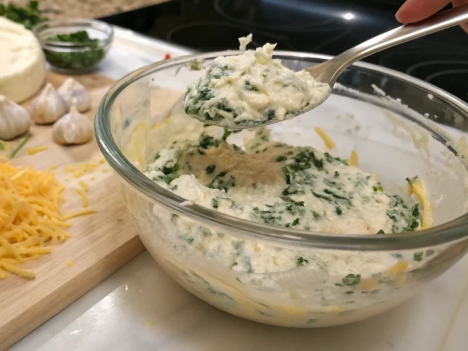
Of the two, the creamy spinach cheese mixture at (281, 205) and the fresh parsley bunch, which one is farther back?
fresh parsley bunch
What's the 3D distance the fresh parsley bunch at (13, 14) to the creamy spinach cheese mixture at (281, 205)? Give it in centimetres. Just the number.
49.1
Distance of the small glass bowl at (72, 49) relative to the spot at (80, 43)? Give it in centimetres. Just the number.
1.3
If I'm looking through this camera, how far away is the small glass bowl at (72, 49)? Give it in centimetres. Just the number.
70.8
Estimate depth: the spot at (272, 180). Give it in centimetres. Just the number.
47.2
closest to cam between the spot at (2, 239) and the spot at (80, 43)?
spot at (2, 239)
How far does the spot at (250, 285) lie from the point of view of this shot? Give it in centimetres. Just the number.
38.7
